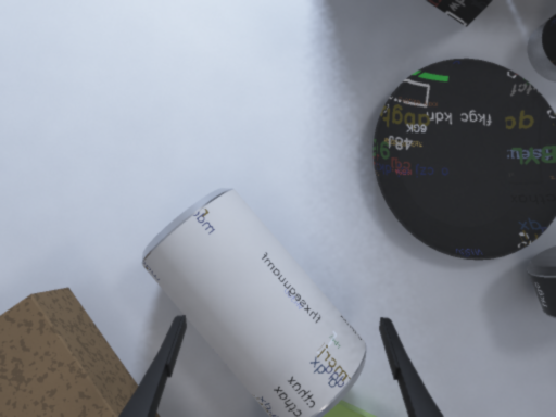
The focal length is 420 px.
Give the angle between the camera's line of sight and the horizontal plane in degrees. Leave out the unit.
82
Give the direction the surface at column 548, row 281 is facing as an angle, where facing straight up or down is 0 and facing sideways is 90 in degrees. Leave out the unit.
88
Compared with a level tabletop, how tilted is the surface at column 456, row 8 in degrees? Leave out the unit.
90
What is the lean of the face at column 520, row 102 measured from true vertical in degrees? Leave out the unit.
61
